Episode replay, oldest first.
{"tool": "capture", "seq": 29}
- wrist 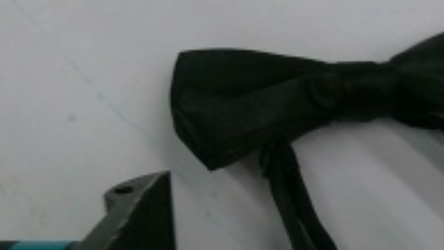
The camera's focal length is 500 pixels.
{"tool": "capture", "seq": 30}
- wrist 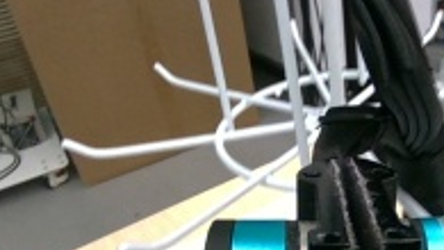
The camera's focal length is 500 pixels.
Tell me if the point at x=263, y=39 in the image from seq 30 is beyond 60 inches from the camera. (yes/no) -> Yes
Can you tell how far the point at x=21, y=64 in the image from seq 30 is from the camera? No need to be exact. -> About 91 inches
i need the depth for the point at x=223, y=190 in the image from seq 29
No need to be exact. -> About 6 inches
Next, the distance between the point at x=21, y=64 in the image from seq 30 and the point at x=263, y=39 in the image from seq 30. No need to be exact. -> About 42 inches
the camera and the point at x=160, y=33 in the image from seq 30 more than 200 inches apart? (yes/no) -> No
